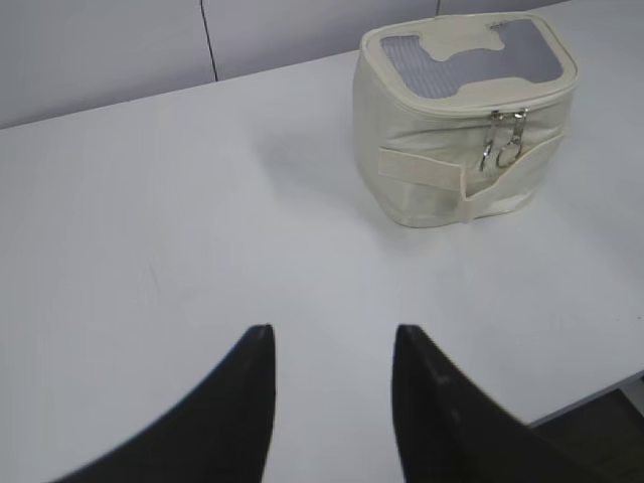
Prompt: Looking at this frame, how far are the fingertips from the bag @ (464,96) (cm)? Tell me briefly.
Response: Measured from the fingertips, the bag @ (464,96) is 33.4cm away.

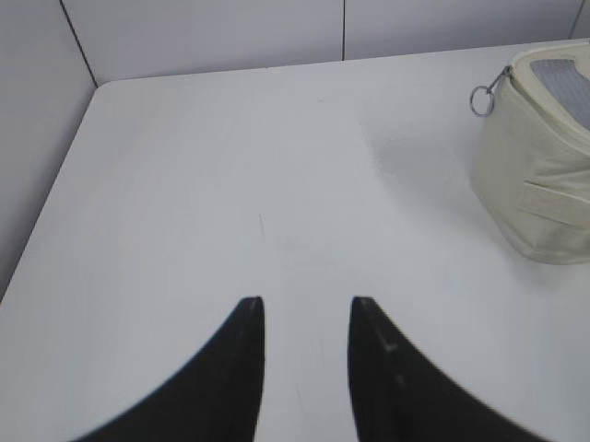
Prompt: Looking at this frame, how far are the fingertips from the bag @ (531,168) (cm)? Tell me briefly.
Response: Measured from the fingertips, the bag @ (531,168) is 32.3cm away.

